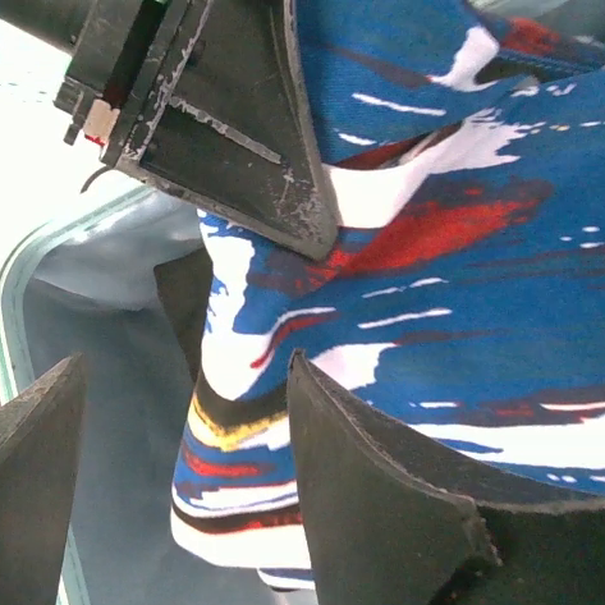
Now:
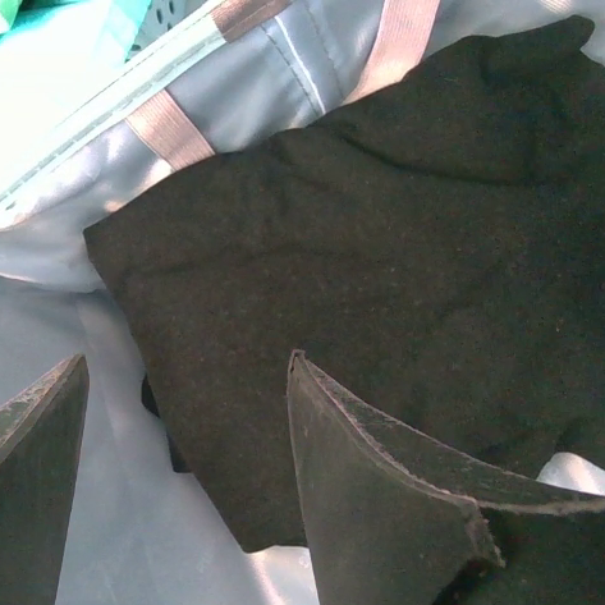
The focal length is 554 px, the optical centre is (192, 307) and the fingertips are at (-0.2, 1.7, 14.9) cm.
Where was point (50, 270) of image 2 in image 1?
[108, 287]
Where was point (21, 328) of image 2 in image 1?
[77, 339]
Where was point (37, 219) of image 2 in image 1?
[107, 240]
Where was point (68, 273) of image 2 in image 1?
[125, 292]
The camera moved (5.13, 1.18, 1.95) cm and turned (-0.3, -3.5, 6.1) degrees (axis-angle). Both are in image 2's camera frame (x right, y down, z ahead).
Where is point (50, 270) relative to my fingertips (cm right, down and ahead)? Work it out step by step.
Match in image 1: (108, 287)
Lens distortion: small
Corrected for the turn = (108, 287) rotated by (0.3, 3.5, -6.1) degrees = (140, 291)
Disparity in x = 140 − 50 = 90 px
Pixels from centre = 140 − 192 = -52 px
Depth = (focal length × move right − pixels from centre × move ahead) / disparity = (554 × 5.13 − (-52) × 1.95) / 90 = (2842.02 − (-101.4)) / 90 = 2943.42 / 90 = 32.7 cm
Right of the camera = (x − centre x) × depth / focal length = (50 − 192) × 32.7 / 554 = -8.4 cm
Down from the camera = (y − centre y) × depth / focal length = (270 − 307) × 32.7 / 554 = -2.2 cm
Offset = (right, down, depth) − fingertips = (-8.4, -2.2, 32.7) − (-0.2, 1.7, 14.9) = (-8.2, -3.9, 17.8) cm
Would the fingertips close on that exact spot? no
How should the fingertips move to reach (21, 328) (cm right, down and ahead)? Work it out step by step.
Match in image 1: (77, 339)
Lens distortion: small
Corrected for the turn = (77, 339) rotated by (0.3, 3.5, -6.1) degrees = (116, 346)
Disparity in x = 116 − 21 = 95 px
Pixels from centre = 116 − 192 = -76 px
Depth = (focal length × move right − pixels from centre × move ahead) / disparity = (554 × 5.13 − (-76) × 1.95) / 95 = (2842.02 − (-148.2)) / 95 = 2990.22 / 95 = 31.5 cm
Right of the camera = (x − centre x) × depth / focal length = (21 − 192) × 31.5 / 554 = -9.7 cm
Down from the camera = (y − centre y) × depth / focal length = (328 − 307) × 31.5 / 554 = 1.2 cm
Offset = (right, down, depth) − fingertips = (-9.7, 1.2, 31.5) − (-0.2, 1.7, 14.9) = (-9.5, -0.5, 16.6) cm
Would the fingertips close on that exact spot? no
